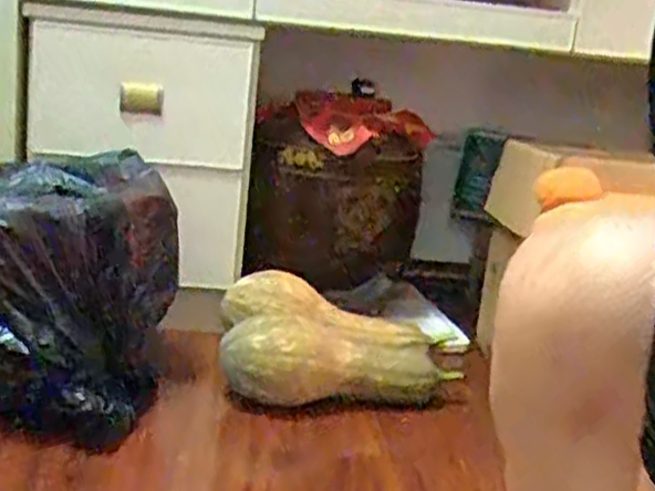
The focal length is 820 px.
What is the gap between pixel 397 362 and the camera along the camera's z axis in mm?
1261

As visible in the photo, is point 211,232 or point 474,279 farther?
point 474,279

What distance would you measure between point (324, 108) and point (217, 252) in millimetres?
312

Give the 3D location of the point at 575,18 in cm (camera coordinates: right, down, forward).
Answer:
(42.0, -38.5, 140.2)

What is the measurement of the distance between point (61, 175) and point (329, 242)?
563mm

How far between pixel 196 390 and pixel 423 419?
34.1cm

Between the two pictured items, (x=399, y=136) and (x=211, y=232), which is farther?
(x=399, y=136)

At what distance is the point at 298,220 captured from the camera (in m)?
1.495

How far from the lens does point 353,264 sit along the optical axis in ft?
5.263

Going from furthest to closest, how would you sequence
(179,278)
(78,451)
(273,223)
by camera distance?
(273,223), (179,278), (78,451)

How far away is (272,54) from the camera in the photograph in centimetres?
127.2

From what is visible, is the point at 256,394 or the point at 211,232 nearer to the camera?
the point at 256,394

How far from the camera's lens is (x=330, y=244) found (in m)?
1.559

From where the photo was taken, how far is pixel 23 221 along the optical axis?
99.3cm

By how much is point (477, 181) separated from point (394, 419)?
796mm

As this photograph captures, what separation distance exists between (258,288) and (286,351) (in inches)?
8.40

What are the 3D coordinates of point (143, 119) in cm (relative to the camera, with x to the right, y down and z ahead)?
(-33.1, -22.6, 145.1)

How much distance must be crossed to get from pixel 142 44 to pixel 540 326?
99.2 cm

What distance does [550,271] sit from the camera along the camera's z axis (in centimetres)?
37.7

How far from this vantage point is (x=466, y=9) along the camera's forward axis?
4.941 feet

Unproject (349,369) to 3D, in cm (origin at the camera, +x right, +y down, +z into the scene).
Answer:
(3.2, 18.5, 121.4)

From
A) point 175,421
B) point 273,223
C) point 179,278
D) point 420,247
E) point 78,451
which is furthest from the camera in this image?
point 420,247

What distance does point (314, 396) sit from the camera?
3.885 feet
